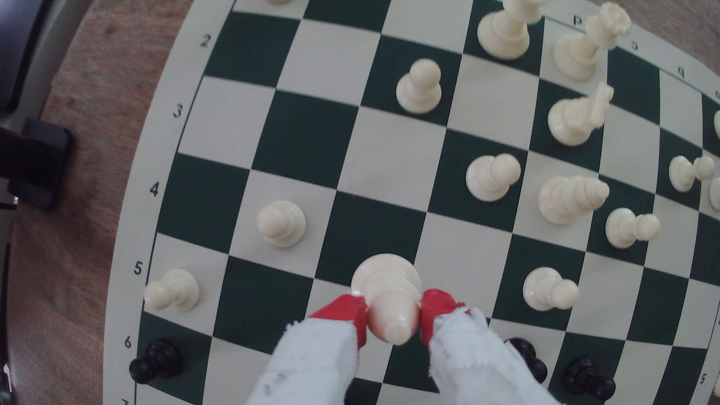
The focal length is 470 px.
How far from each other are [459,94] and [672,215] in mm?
125

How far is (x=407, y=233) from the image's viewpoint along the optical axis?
18.4 cm

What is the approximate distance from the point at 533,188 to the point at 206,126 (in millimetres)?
142

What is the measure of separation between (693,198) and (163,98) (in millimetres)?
270

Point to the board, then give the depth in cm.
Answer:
(164,248), 18.1 cm

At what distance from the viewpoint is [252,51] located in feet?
0.618

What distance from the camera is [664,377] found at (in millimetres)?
182

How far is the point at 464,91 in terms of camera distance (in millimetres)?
190

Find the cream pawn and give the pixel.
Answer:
(389, 300)

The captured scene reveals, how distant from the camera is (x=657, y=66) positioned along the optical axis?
0.196 m

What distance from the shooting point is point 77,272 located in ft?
0.588

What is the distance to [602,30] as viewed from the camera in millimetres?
152

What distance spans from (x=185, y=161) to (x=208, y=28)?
6.5cm

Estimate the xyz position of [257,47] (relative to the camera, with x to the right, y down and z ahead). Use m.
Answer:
(-0.054, -0.074, 0.189)

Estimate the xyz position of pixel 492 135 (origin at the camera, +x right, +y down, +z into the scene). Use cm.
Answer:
(4.8, -3.2, 18.8)

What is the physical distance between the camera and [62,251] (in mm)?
180
